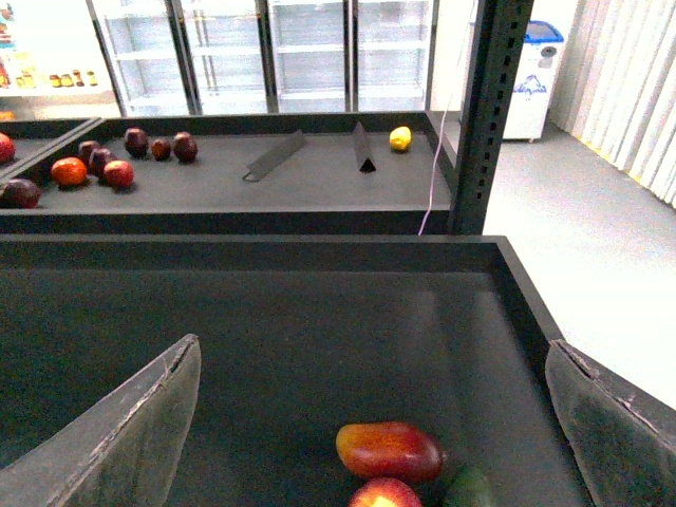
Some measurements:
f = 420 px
Prompt: Which of these two is further from the camera: pixel 445,346, pixel 431,473?
Response: pixel 445,346

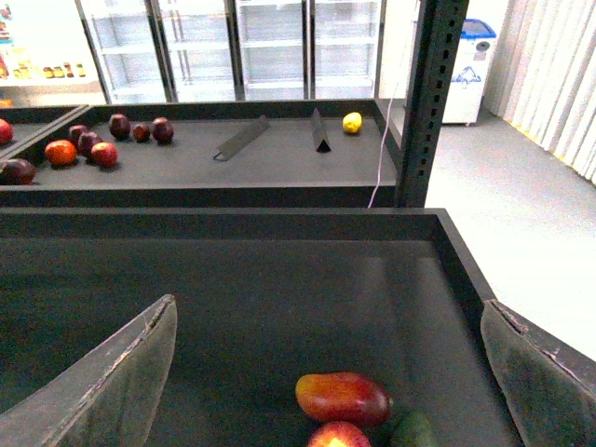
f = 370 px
Prompt: Which of these two is further from the camera: pixel 332,343, pixel 120,399?
Response: pixel 332,343

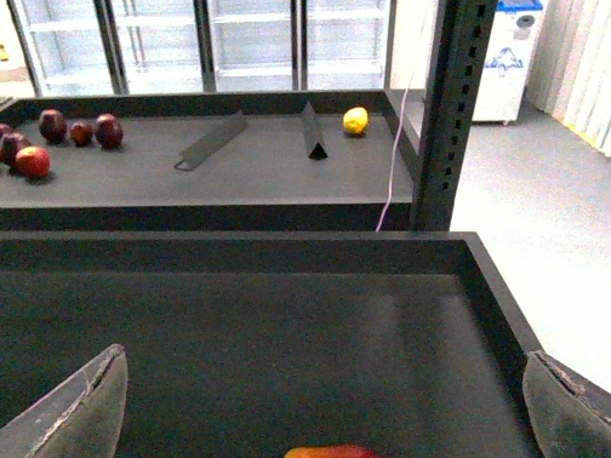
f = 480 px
Prompt: Which of these two is further from the camera: pixel 342,129, pixel 298,293?
Response: pixel 342,129

